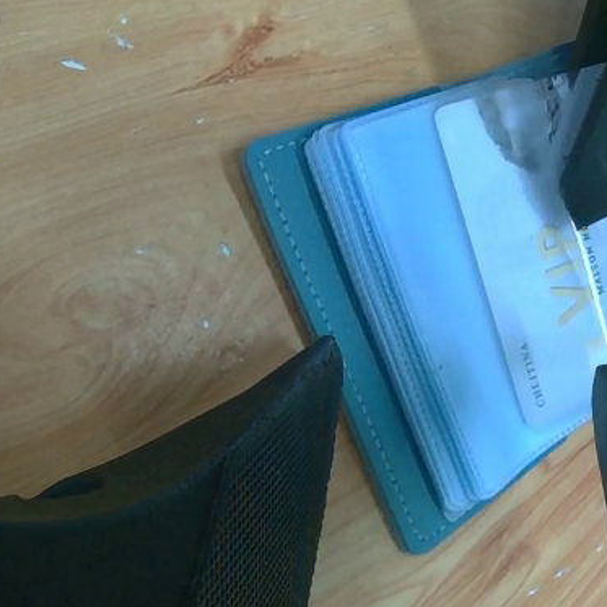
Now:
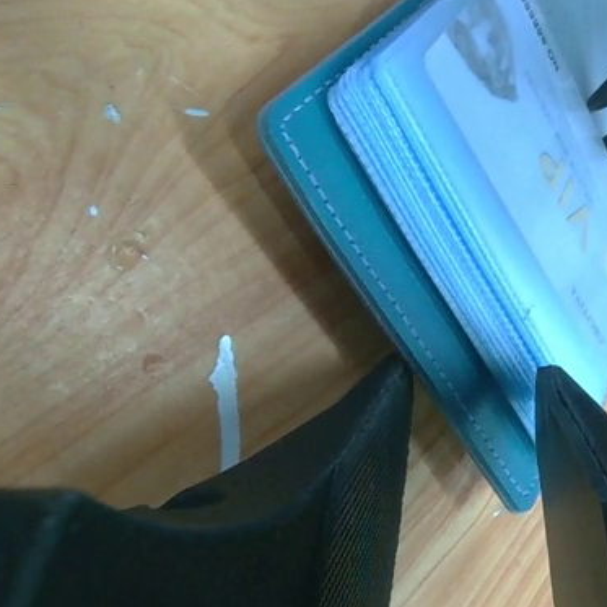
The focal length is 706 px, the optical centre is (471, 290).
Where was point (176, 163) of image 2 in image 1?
[268, 287]
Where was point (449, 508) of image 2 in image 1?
[487, 582]
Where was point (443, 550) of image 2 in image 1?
out of view
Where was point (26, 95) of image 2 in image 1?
[166, 240]
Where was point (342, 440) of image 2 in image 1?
on the gripper
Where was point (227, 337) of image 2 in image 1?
hidden
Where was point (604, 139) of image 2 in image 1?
moved
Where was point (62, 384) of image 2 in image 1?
hidden
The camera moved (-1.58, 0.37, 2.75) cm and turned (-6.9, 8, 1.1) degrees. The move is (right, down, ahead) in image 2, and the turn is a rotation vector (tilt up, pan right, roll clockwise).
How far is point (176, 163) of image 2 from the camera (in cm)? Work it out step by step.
Same point in image 1: (268, 287)
Lens distortion: small
Without the rotation = (268, 287) rotated by (6.9, -8, -1.1) degrees = (153, 204)
Shift in y = 204 − 163 = 41 px
Pixels from centre = 204 − 290 = -86 px
Depth = (focal length × move down − pixels from centre × move ahead) / shift = (706 × 0.37 − (-86) × 2.75) / 41 = (261.22 − (-236.5)) / 41 = 497.72 / 41 = 12.1 cm
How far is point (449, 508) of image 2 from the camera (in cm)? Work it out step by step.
Same point in image 1: (487, 582)
Lens distortion: small
Without the rotation = (487, 582) rotated by (6.9, -8, -1.1) degrees = (394, 489)
Shift in x = 394 − 449 = -55 px
Pixels from centre = 394 − 471 = -77 px
Depth = (focal length × move right − pixels from centre × move ahead) / shift = (706 × (-1.58) − (-77) × 2.75) / (-55) = (-1115.48 − (-211.75)) / (-55) = -903.73 / (-55) = 16.4 cm
